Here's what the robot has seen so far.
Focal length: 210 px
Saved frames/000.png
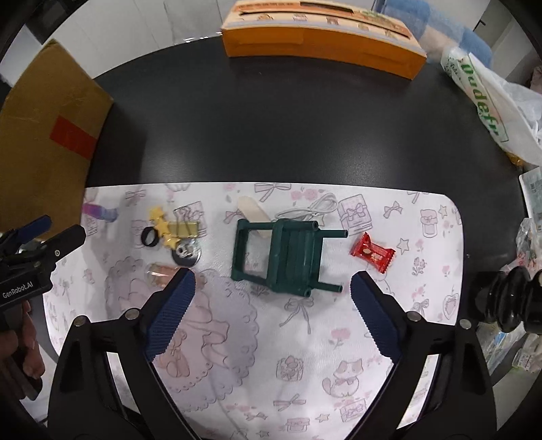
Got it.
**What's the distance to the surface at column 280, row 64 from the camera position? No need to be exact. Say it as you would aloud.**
Twenty-seven centimetres

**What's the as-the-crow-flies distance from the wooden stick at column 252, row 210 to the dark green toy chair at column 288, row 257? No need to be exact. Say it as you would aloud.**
Seven centimetres

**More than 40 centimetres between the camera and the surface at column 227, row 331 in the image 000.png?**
No

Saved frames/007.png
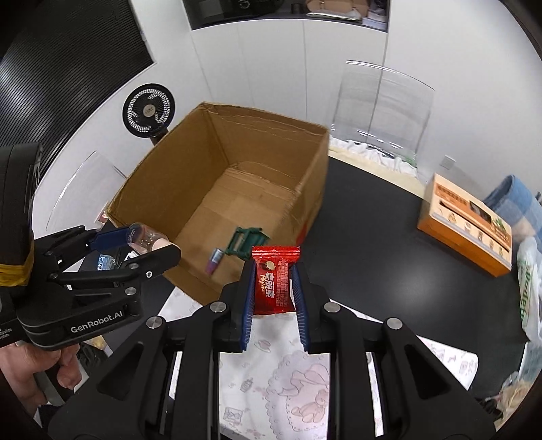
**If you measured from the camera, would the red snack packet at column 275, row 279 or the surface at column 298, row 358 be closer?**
The red snack packet at column 275, row 279

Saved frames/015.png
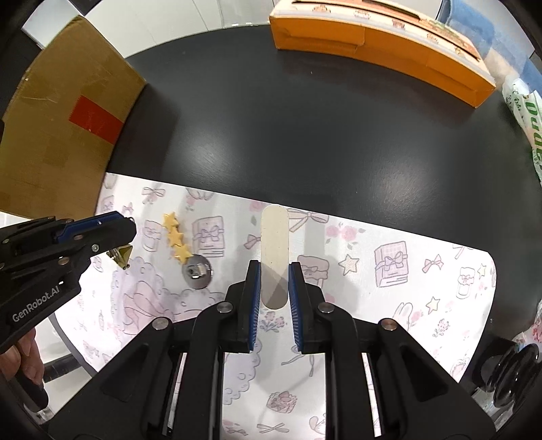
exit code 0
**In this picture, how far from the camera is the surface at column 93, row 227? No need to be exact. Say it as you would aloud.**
Ten centimetres

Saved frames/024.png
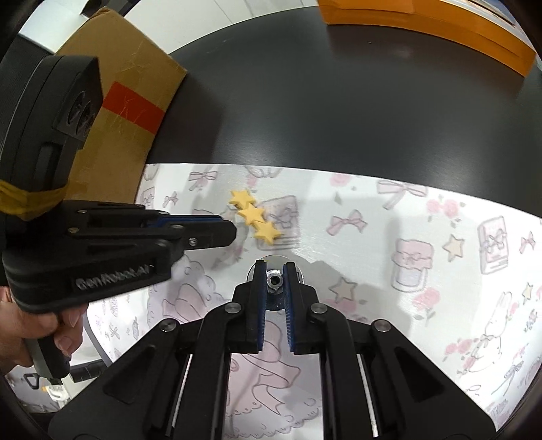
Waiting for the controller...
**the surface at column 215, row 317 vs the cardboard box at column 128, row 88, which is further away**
The cardboard box at column 128, row 88

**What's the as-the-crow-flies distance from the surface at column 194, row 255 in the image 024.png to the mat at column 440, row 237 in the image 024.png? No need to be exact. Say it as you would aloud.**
Twenty-two centimetres

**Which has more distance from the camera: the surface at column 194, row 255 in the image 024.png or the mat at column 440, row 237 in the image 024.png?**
The surface at column 194, row 255 in the image 024.png

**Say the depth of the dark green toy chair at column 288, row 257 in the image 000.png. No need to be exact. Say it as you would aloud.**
Eighteen centimetres

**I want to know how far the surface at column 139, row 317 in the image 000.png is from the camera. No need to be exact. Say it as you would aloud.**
Seven centimetres

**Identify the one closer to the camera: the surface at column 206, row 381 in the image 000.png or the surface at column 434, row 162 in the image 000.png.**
The surface at column 206, row 381 in the image 000.png

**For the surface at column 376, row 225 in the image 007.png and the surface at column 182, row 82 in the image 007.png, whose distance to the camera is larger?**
The surface at column 182, row 82 in the image 007.png

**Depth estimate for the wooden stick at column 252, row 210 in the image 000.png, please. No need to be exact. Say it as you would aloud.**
Twenty-three centimetres

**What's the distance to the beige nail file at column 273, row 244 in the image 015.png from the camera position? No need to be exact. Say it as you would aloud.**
Twelve centimetres

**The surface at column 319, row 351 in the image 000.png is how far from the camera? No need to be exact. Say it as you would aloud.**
Twenty centimetres

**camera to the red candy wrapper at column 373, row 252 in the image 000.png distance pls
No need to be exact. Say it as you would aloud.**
Twenty centimetres

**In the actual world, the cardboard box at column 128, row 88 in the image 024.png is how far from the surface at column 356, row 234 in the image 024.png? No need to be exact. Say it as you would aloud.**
Thirty-four centimetres

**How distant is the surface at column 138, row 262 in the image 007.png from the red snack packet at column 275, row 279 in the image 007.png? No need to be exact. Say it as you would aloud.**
Nine centimetres

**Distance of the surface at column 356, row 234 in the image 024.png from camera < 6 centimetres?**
No

